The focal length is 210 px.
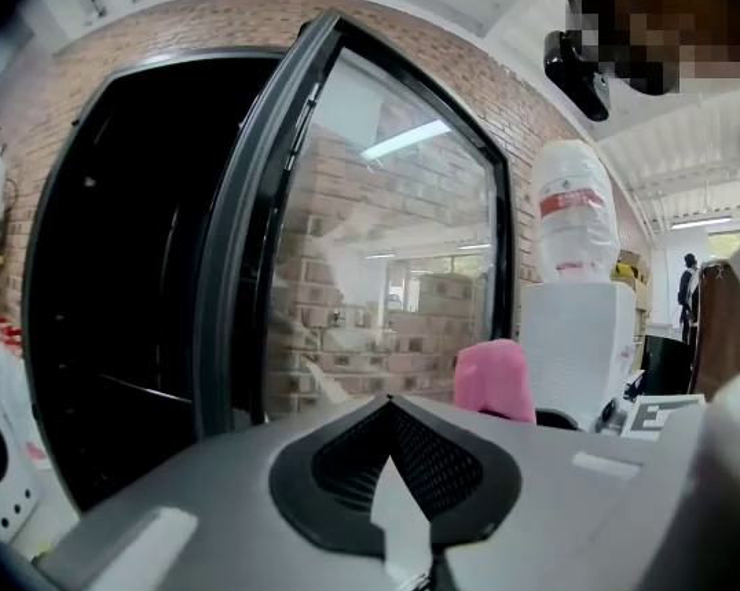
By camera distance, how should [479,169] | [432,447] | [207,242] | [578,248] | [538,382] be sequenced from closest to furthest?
[432,447], [207,242], [479,169], [578,248], [538,382]

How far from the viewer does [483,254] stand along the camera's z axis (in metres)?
0.28

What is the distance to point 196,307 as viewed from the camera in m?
0.09

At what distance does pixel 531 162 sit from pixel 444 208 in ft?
3.46

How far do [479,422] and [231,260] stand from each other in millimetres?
134

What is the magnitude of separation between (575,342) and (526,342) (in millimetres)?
145

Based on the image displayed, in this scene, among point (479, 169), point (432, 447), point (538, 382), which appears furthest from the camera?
point (538, 382)

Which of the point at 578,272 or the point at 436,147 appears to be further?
the point at 578,272

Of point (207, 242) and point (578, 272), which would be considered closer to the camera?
point (207, 242)

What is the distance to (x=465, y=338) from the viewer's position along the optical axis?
26.5cm

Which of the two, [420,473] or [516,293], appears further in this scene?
[516,293]

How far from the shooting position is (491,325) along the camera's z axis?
0.28m

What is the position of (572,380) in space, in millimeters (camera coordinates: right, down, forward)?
(497, 213, 356)

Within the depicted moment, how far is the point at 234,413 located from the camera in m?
0.10

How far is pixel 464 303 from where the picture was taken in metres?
0.26

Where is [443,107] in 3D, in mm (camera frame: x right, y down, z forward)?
(94, -255, 212)

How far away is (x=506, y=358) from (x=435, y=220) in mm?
171

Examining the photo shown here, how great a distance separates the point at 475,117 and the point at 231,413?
1.397ft

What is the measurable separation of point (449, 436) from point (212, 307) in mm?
119

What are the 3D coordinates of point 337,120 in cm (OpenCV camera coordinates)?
(-3.2, -16.0, 15.6)

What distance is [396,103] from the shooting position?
192 millimetres

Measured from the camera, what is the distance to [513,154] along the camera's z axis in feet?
2.40

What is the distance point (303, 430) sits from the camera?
6.7 cm
